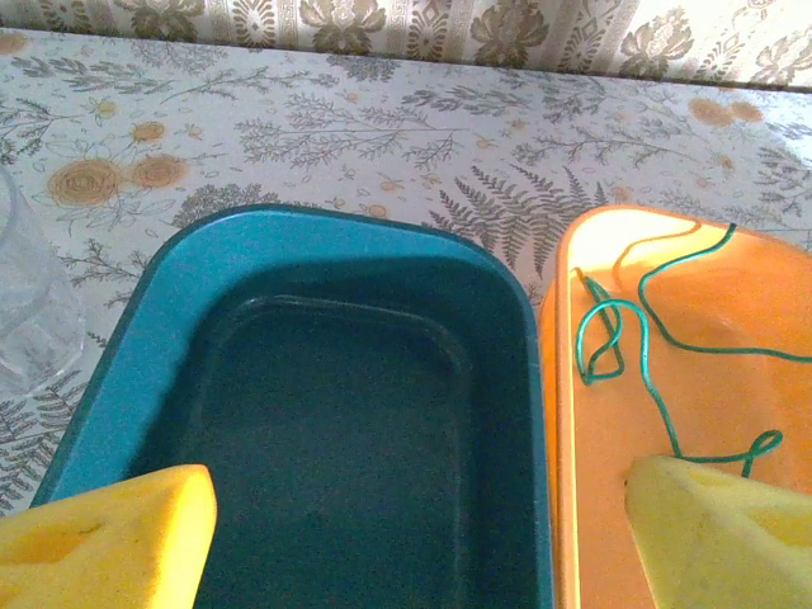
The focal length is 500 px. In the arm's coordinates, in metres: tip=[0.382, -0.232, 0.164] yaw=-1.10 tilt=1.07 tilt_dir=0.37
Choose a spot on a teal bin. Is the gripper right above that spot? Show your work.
Teal bin: pixel (154, 292)
Where the gripper would land: (361, 574)
Gap right in the image ~ -0.091 m
Gap up in the image ~ 0.091 m
Image right, in the arm's axes = (cos(yaw), sin(yaw)) = (cos(-1.10), sin(-1.10)) = (0.454, -0.891)
Image up, in the arm's axes = (-sin(yaw), cos(yaw)) = (0.891, 0.454)
Move = gap right * image right + gap up * image up = -0.091 * (0.454, -0.891) + 0.091 * (0.891, 0.454) = (0.040, 0.122) m
New position = tip + move = (0.382, -0.232) + (0.040, 0.122) = (0.422, -0.110) m
Length of the move = sqrt(0.040**2 + 0.122**2) = 0.128 m
Lined up (within 0.02 m)? 0.128 >= 0.02, so no
